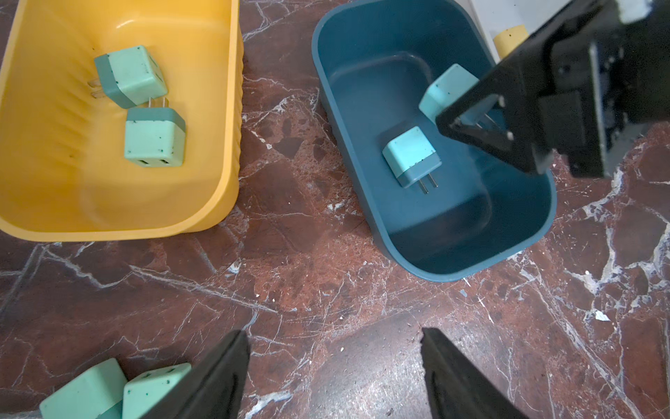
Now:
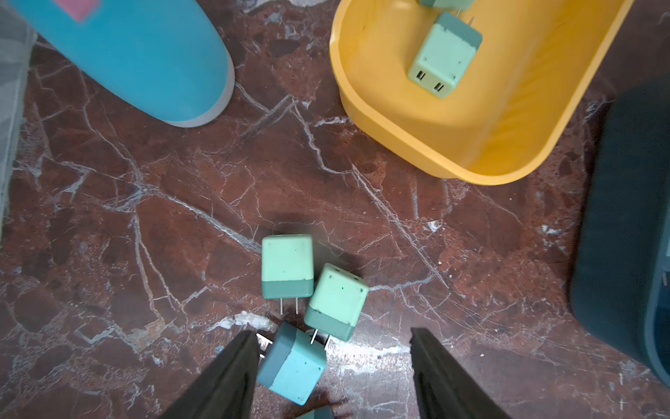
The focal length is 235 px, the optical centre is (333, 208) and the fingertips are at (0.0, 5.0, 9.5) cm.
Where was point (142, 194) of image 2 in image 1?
out of view
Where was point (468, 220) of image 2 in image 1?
[262, 242]
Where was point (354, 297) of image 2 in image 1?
[162, 394]
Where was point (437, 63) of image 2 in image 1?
[141, 148]
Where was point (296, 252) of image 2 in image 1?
[79, 393]
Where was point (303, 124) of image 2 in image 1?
[62, 262]
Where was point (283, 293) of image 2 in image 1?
out of view
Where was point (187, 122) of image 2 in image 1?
out of view
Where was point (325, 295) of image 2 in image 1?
[131, 414]
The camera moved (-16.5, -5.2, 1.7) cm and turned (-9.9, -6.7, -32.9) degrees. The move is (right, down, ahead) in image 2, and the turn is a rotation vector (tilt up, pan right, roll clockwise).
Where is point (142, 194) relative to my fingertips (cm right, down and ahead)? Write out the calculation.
Match in image 1: out of view, so can't triangulate
Depth ~ 20.5 cm
Right of the camera = (x - centre x) * depth / focal length = (142 - 333) * 20.5 / 235 = -16.7 cm
Down from the camera = (y - centre y) * depth / focal length = (194 - 208) * 20.5 / 235 = -1.2 cm
Offset = (right, down, depth) - fingertips = (-16.7, -1.2, 20.5) - (0.0, 5.0, 9.5) = (-16.7, -6.2, 11.0) cm
Between the fingers? no
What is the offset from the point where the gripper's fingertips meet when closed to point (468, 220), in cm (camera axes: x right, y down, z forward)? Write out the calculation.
Match in image 1: (262, 242)
Lens distortion: small
Corrected for the turn = (262, 242) rotated by (9.9, 6.7, 32.9) degrees = (294, 168)
Parallax in x = 294 - 468 = -174 px
Pixels from centre = 294 - 333 = -39 px
Depth = (focal length * move right - pixels from centre * move ahead) / parallax = (235 * (-16.5) - (-39) * 1.7) / (-174) = (-3877.5 - (-66.3)) / (-174) = -3811.2 / (-174) = 21.9 cm
Right of the camera = (x - centre x) * depth / focal length = (468 - 333) * 21.9 / 235 = 12.6 cm
Down from the camera = (y - centre y) * depth / focal length = (220 - 208) * 21.9 / 235 = 1.1 cm
Offset = (right, down, depth) - fingertips = (12.6, 1.1, 21.9) - (0.0, 5.0, 9.5) = (12.6, -3.9, 12.4) cm
Between the fingers? no
